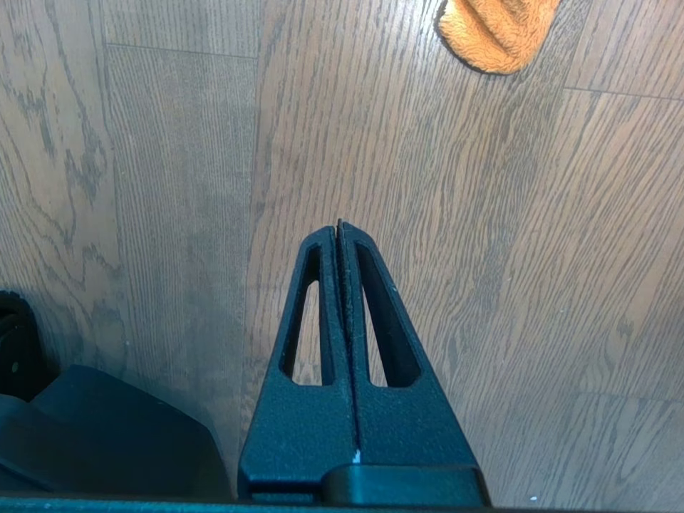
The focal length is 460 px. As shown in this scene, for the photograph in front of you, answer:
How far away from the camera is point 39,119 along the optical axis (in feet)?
1.25

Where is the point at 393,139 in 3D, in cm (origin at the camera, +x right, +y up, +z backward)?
(4.3, 10.1, -40.1)

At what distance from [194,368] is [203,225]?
0.18 m

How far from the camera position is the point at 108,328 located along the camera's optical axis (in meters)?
0.48

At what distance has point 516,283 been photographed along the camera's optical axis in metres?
0.47

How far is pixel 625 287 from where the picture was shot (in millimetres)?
487

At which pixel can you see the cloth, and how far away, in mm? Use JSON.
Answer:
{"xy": [498, 32], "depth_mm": 341}

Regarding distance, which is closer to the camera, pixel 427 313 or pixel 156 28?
pixel 156 28

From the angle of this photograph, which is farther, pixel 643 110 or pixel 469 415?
pixel 469 415

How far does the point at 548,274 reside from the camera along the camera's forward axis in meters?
0.47

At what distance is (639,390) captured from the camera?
0.55m

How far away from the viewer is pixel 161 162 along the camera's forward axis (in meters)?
0.40

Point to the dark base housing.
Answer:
[92,428]

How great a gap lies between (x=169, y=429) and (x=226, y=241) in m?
0.20

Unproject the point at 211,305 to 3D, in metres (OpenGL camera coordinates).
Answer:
(-0.137, -0.051, -0.469)

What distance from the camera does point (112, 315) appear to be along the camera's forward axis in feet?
1.55

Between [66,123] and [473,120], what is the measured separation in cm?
35.3

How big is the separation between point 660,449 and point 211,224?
0.60m
